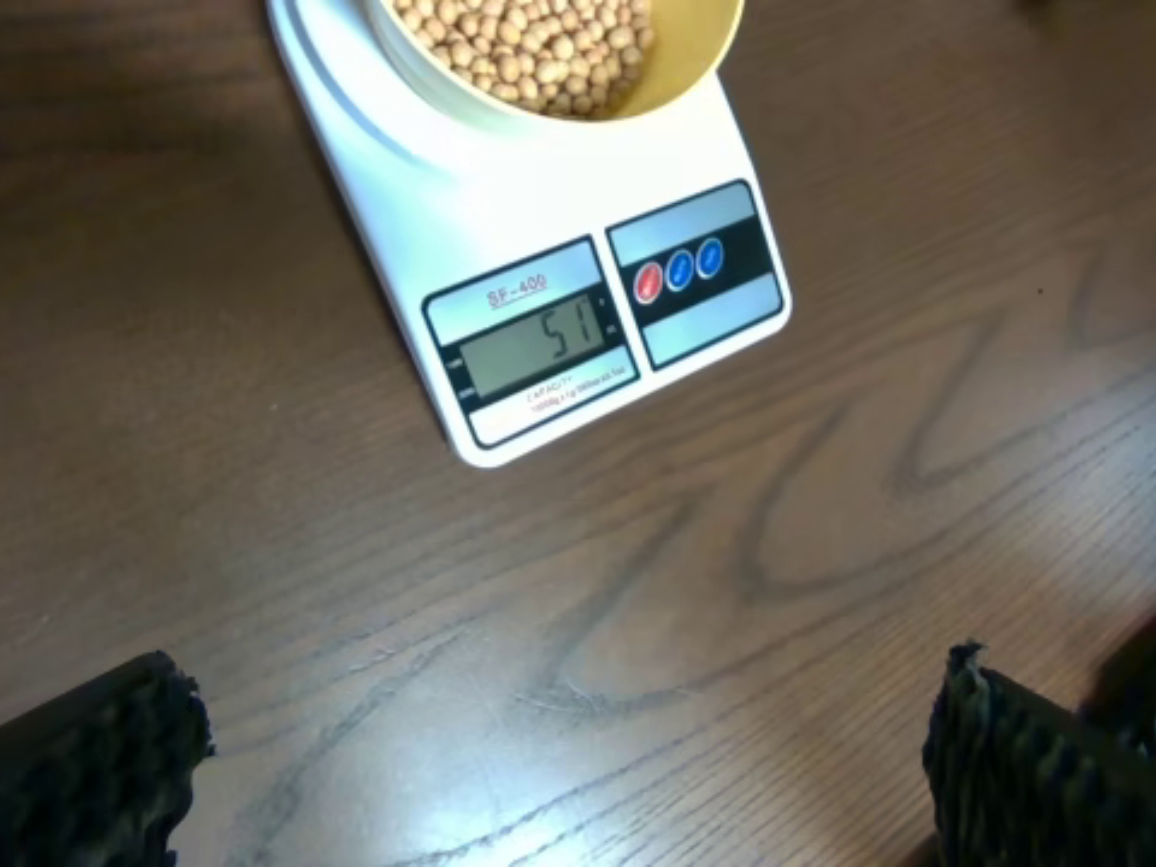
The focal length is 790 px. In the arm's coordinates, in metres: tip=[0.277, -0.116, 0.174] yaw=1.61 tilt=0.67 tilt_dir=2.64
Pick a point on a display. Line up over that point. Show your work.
Display: at (557, 333)
Going straight down, the gripper lands at: (365, 583)
Error right in the image ~ 0.059 m
Error up in the image ~ 0.087 m
Image right, in the arm's axes = (cos(yaw), sin(yaw)) = (cos(1.61), sin(1.61)) = (-0.039, 0.999)
Image up, in the arm's axes = (-sin(yaw), cos(yaw)) = (-0.999, -0.039)
Move = error right * image right + error up * image up = 0.059 * (-0.039, 0.999) + 0.087 * (-0.999, -0.039) = (-0.089, 0.056) m
New position = tip + move = (0.277, -0.116) + (-0.089, 0.056) = (0.188, -0.060) m
Distance to move = sqrt((-0.089)**2 + 0.056**2) = 0.105 m
Lined up to begin with (within 0.02 m)? 0.105 >= 0.02, so no
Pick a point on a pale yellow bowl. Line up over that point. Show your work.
Pale yellow bowl: at (692, 56)
Going straight down, the gripper lands at: (365, 583)
Error right in the image ~ 0.085 m
Error up in the image ~ 0.168 m
Image right, in the arm's axes = (cos(yaw), sin(yaw)) = (cos(1.61), sin(1.61)) = (-0.039, 0.999)
Image up, in the arm's axes = (-sin(yaw), cos(yaw)) = (-0.999, -0.039)
Move = error right * image right + error up * image up = 0.085 * (-0.039, 0.999) + 0.168 * (-0.999, -0.039) = (-0.171, 0.078) m
New position = tip + move = (0.277, -0.116) + (-0.171, 0.078) = (0.106, -0.038) m
Distance to move = sqrt((-0.171)**2 + 0.078**2) = 0.188 m
Lined up to begin with (within 0.02 m)? 0.188 >= 0.02, so no
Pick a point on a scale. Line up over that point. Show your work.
Scale: at (574, 251)
Going straight down, the gripper lands at: (365, 583)
Error right in the image ~ 0.064 m
Error up in the image ~ 0.116 m
Image right, in the arm's axes = (cos(yaw), sin(yaw)) = (cos(1.61), sin(1.61)) = (-0.039, 0.999)
Image up, in the arm's axes = (-sin(yaw), cos(yaw)) = (-0.999, -0.039)
Move = error right * image right + error up * image up = 0.064 * (-0.039, 0.999) + 0.116 * (-0.999, -0.039) = (-0.118, 0.059) m
New position = tip + move = (0.277, -0.116) + (-0.118, 0.059) = (0.159, -0.057) m
Distance to move = sqrt((-0.118)**2 + 0.059**2) = 0.132 m
Lined up to begin with (within 0.02 m)? 0.132 >= 0.02, so no
